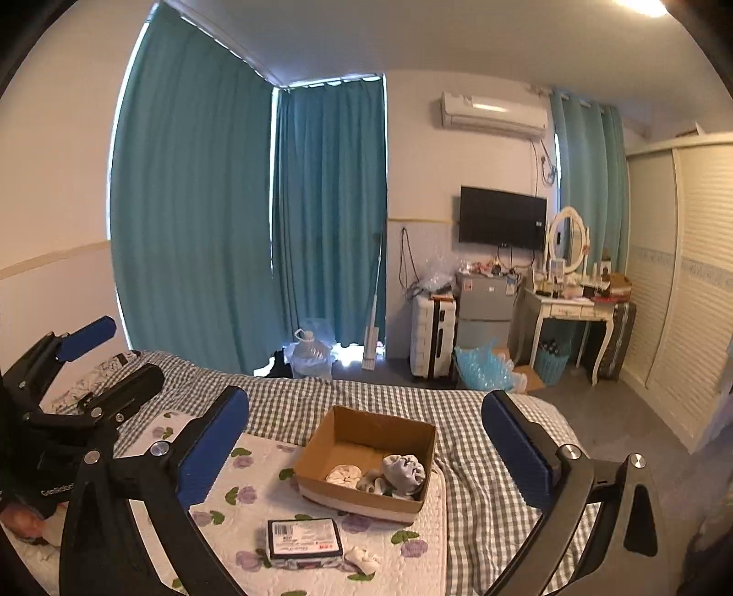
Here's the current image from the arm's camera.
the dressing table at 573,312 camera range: 1.60 m
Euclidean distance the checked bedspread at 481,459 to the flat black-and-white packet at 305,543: 0.39 m
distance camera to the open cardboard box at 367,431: 0.55 m
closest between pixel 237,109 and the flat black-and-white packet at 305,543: The flat black-and-white packet at 305,543
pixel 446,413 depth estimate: 0.67 m
